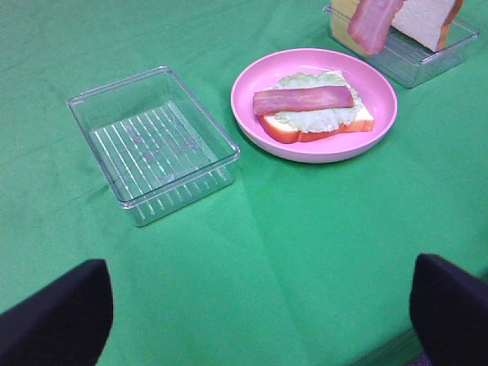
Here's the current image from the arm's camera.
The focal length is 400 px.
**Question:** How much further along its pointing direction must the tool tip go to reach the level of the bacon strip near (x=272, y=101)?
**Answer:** 406 millimeters.

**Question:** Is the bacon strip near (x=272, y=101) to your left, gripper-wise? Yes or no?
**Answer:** No.

